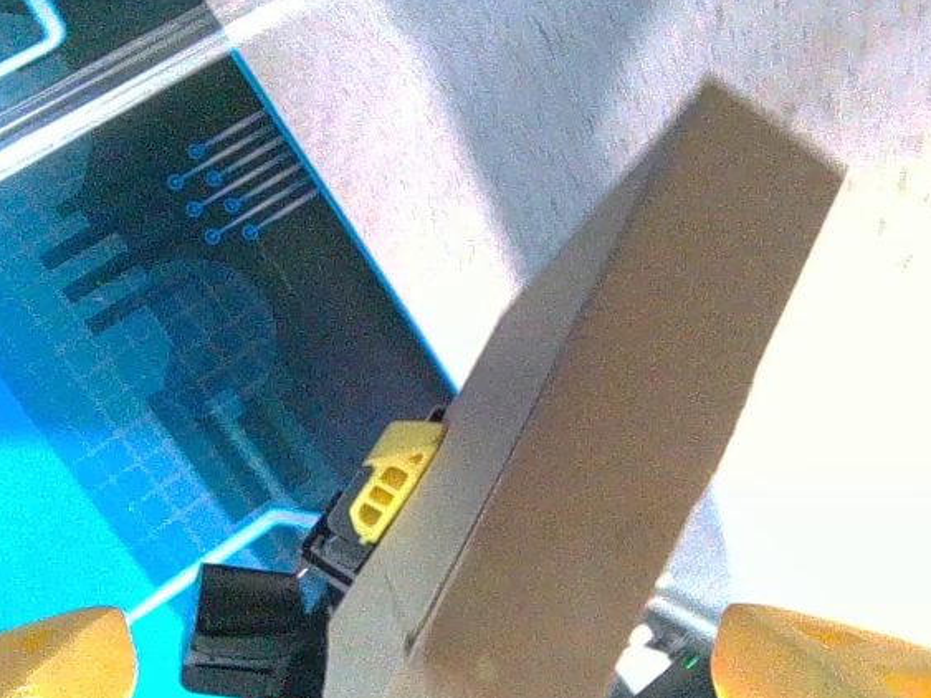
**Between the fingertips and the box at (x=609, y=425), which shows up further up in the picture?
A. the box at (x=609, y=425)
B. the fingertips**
A. the box at (x=609, y=425)

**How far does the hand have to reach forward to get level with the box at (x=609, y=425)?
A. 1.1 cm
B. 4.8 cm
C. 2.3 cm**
B. 4.8 cm

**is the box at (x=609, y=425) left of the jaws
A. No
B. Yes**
A. No

